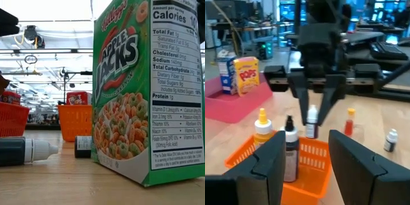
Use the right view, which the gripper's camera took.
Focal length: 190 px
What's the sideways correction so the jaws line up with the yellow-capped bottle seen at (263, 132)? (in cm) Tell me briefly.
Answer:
Roughly 5.2 cm left.
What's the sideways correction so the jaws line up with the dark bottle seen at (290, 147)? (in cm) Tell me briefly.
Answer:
Roughly 0.8 cm left.
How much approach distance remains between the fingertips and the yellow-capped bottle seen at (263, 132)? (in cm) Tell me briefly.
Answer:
Looks like 16.4 cm.
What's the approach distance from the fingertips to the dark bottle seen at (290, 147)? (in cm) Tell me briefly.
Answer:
Roughly 14.3 cm ahead of the tips.
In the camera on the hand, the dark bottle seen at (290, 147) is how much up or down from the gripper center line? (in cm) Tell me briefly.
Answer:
10.1 cm down.
